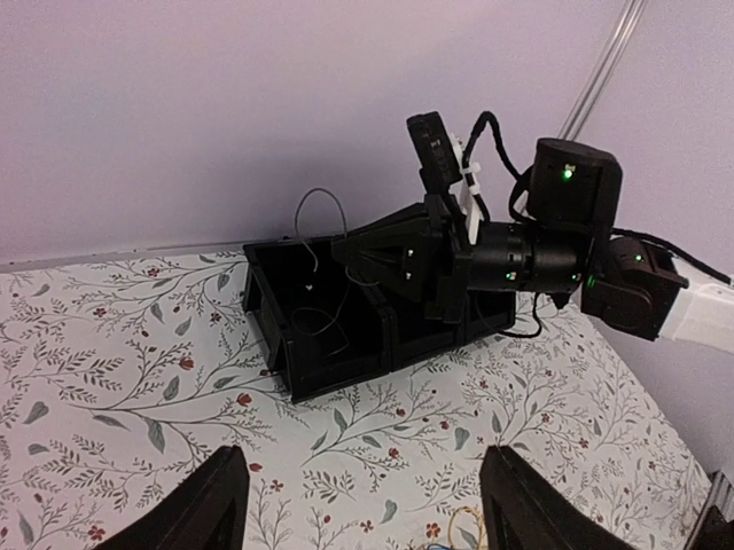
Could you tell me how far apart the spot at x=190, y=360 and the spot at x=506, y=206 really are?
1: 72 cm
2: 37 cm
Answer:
1
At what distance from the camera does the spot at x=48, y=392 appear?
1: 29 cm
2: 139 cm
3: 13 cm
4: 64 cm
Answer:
1
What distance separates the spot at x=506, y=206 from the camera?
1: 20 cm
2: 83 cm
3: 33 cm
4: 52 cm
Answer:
2
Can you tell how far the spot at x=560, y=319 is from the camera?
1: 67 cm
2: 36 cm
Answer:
1
